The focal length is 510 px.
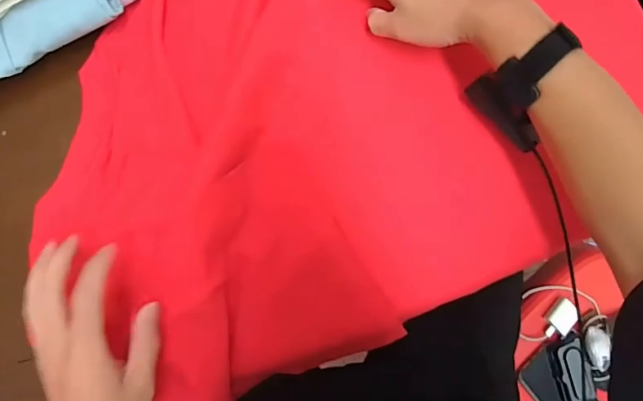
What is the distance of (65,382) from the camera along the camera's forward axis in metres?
0.278

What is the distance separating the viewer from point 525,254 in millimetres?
402

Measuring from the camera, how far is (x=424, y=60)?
0.410 m

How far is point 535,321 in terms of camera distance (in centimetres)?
67.3

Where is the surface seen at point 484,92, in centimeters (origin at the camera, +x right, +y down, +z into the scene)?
(12.4, -8.1, 36.3)

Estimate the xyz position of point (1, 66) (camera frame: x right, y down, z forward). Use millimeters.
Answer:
(-278, -117, 367)

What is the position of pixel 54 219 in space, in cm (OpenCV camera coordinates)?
(-22.1, 1.7, 37.8)

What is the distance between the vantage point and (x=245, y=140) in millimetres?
387

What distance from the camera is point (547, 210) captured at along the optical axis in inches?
15.84

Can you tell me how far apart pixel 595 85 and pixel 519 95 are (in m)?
0.055

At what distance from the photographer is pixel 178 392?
1.142ft

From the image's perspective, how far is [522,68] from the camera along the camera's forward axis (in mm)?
310

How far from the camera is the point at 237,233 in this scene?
0.377 m
